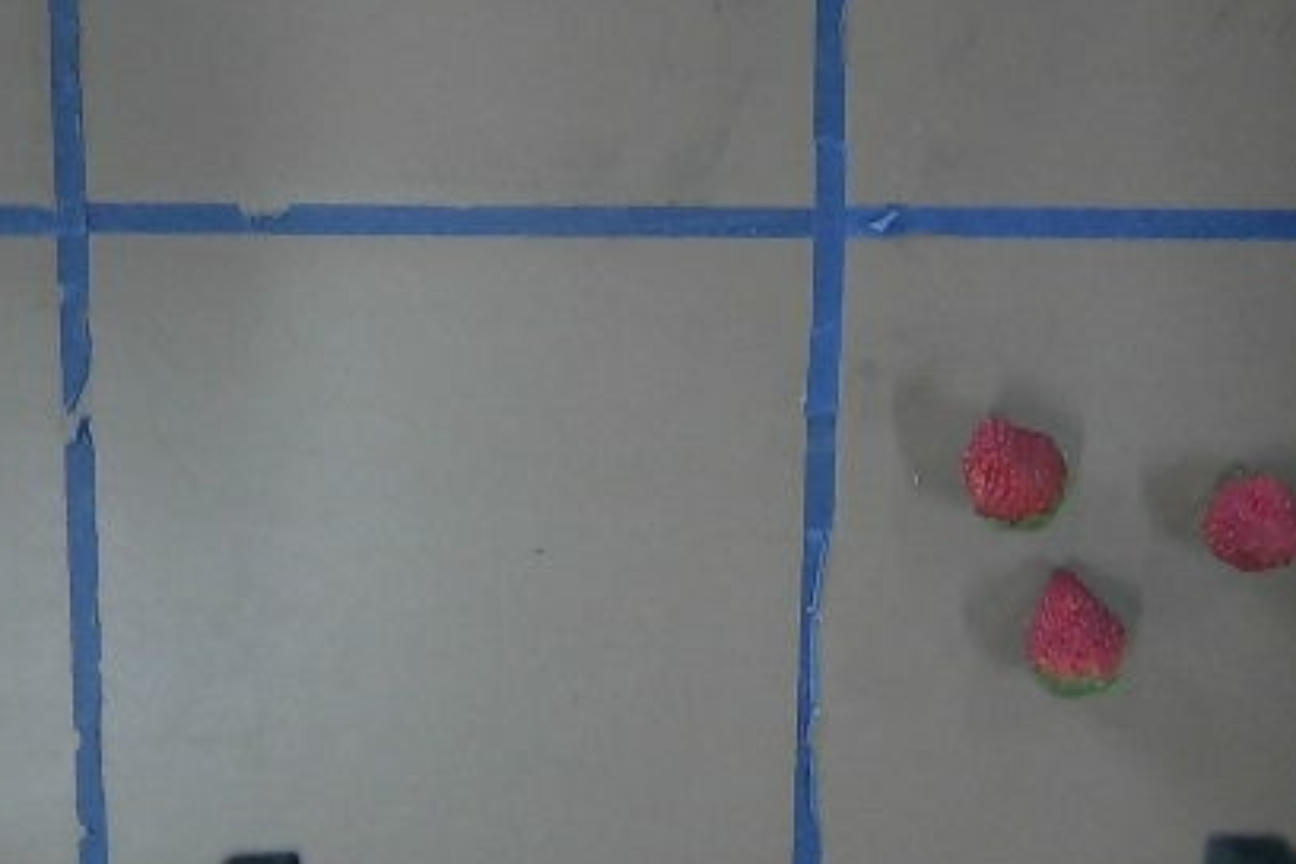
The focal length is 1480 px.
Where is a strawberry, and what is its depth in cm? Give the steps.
Location: (1078, 643)
Edges: (1038, 608), (1113, 682)
Size in the image = sqrt((1113 - 1038)^2 + (682 - 608)^2) = 105 px
Real size: about 3.2 cm
Depth = focal length * real size / size in the image = 1480 * 3.2 / 105 = 45.1 cm
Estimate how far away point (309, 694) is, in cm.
49.6
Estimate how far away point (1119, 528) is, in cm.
48.9
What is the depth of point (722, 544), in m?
0.489
